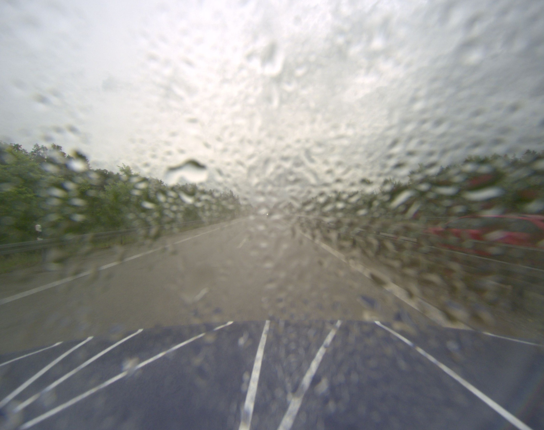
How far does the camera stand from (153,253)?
30.0ft

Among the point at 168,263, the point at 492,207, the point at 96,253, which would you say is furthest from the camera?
the point at 492,207

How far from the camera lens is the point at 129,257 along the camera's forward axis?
27.4 feet

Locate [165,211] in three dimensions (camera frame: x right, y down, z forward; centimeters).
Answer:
(-1166, -39, 2293)

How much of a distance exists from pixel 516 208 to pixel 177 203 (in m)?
31.1

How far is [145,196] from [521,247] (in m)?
21.0

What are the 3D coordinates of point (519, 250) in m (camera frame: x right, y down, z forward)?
(6.52, 0.93, 5.72)

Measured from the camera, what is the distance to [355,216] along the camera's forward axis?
4198cm

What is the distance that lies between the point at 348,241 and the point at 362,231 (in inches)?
127

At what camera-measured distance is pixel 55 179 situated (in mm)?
11123

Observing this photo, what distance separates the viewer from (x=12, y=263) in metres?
7.81

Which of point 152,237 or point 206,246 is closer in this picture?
point 206,246

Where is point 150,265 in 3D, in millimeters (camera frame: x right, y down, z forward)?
(-4046, 1662, 7024)

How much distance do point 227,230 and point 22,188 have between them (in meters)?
12.4

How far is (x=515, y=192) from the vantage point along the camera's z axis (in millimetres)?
16487

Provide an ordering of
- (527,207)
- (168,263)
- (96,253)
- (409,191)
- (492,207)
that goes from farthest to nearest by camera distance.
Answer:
(409,191) > (492,207) > (527,207) > (96,253) > (168,263)

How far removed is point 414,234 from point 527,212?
10.4 m

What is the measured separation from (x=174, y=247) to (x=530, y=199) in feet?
80.8

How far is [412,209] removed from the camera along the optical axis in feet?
96.2

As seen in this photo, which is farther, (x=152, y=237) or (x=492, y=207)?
(x=492, y=207)

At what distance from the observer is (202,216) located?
33691mm

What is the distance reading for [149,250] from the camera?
9750mm

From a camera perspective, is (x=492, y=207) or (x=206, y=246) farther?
(x=492, y=207)
